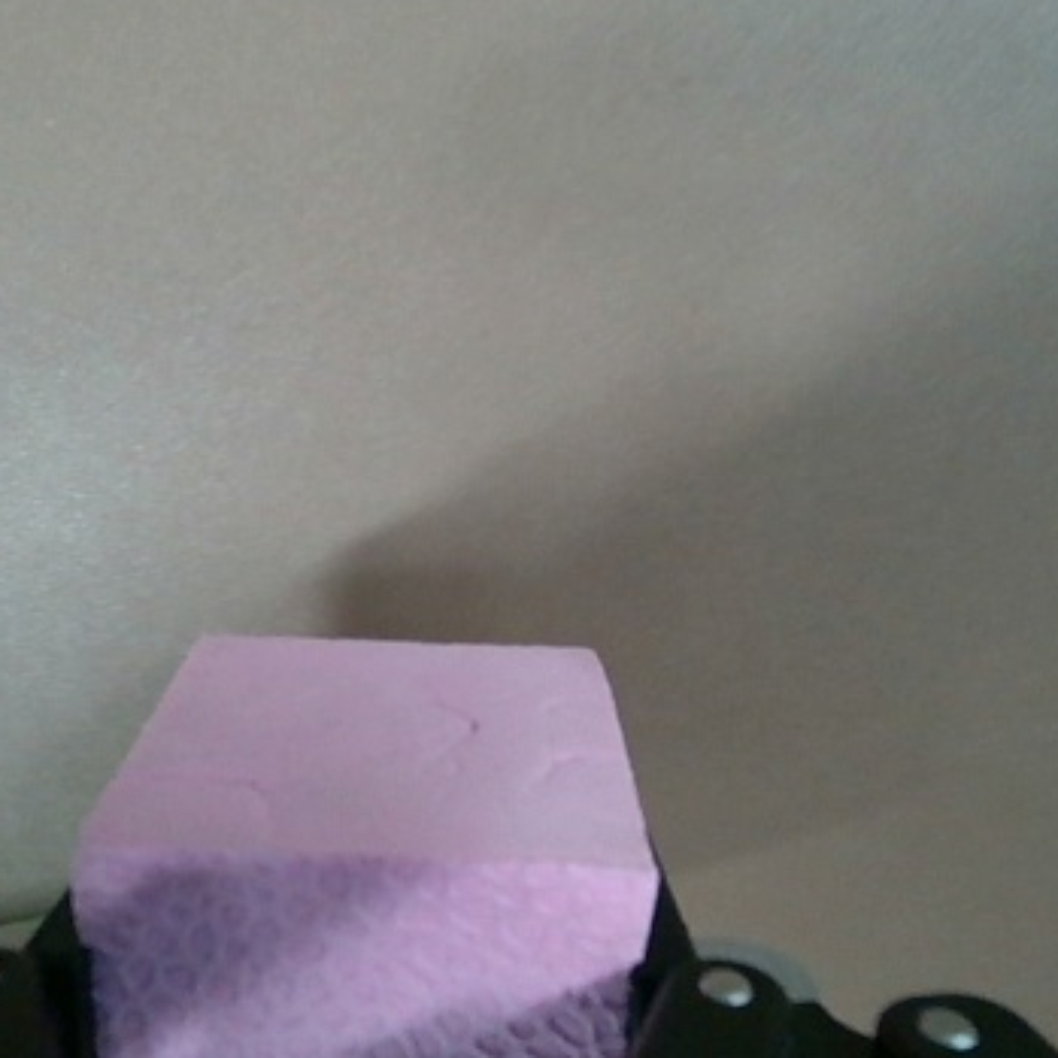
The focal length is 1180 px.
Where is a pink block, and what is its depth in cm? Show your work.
Pixel: (368, 877)
Endpoints: (77, 909), (650, 909)
Size in the image = 650 - 77 = 573 px
Physical size ~ 5.9 cm
Depth = focal length * physical size / size in the image = 1180 * 5.9 / 573 = 12.2 cm
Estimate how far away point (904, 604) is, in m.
0.203
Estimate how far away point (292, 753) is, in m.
0.140
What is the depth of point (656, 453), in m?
0.201
